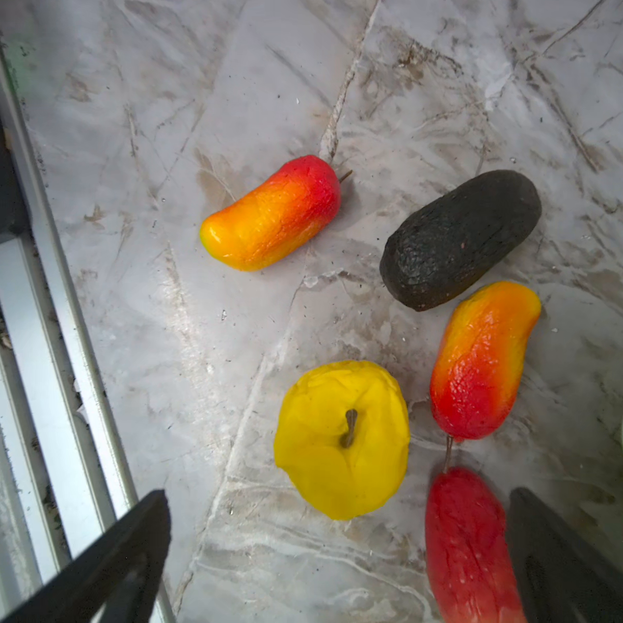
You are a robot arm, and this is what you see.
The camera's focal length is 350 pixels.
In the gripper's frame, the elongated red-orange fruit at (283, 213) sits relative to its pointing line, up or down, at 0.047 meters up.
The Euclidean distance from the gripper fingertips to the dark oval fruit at (463, 232) is 0.129 meters.
Lining my fingers up with the elongated red-orange fruit at (283, 213) takes a sideways move of 0.027 meters left.
Depth-wise, along the approach, the elongated red-orange fruit at (283, 213) lies in front of the fingers by 0.119 meters.
